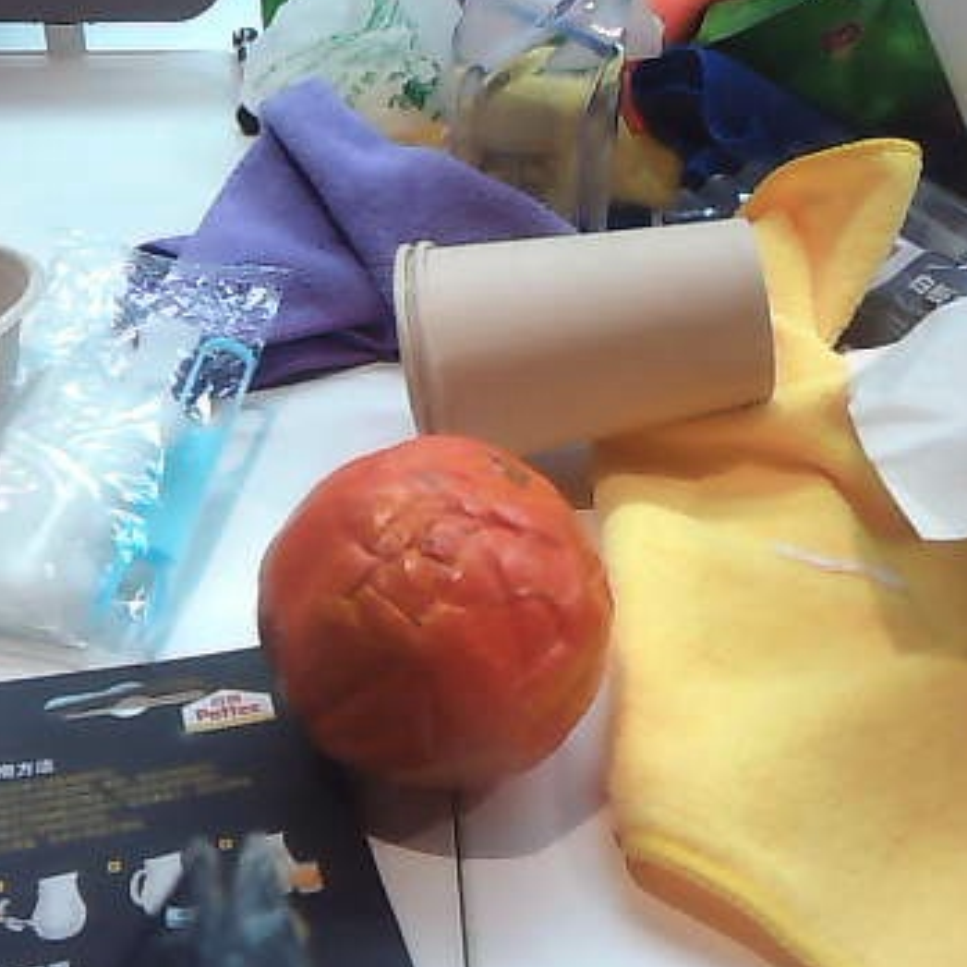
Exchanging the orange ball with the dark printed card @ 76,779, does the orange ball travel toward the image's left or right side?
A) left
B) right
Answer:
A)
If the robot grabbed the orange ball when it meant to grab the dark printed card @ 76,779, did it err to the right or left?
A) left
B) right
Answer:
B)
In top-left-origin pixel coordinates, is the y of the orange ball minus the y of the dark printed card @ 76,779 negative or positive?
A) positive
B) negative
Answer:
B)
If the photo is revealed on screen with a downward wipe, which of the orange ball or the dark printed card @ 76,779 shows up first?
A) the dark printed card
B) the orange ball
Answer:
B)
